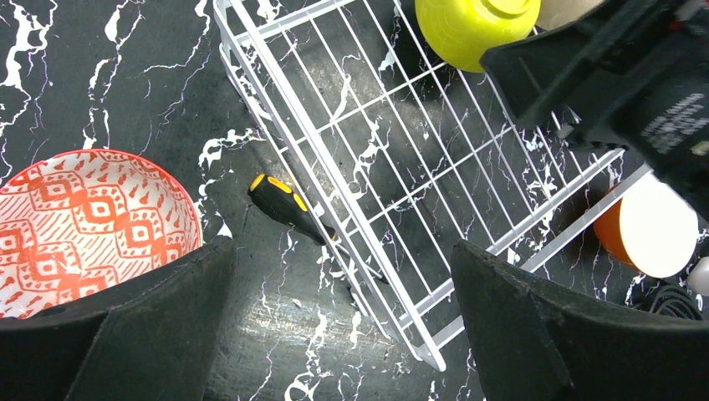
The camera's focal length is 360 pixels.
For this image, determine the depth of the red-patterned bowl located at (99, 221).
0.251 m.
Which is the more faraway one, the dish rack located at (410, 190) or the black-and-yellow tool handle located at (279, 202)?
The dish rack.
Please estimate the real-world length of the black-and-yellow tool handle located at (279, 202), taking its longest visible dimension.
0.073 m.
